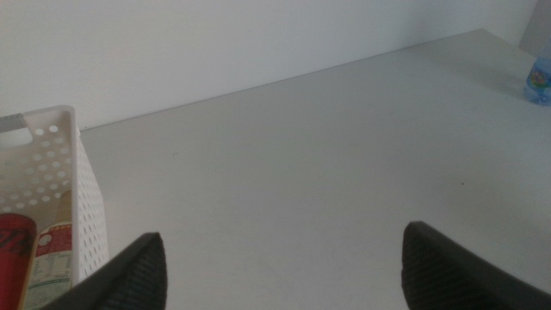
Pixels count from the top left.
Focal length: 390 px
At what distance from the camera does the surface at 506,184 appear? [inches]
It's 19.8 in away.
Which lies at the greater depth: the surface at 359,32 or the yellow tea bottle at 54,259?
The surface at 359,32, I'd say.
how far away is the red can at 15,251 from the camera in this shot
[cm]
39.9 cm.
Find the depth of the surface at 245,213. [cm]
I'd say 49.2 cm.
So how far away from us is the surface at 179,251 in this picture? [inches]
Depth: 17.9 in.
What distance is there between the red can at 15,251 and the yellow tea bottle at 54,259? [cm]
Somewhere around 7.4 cm.
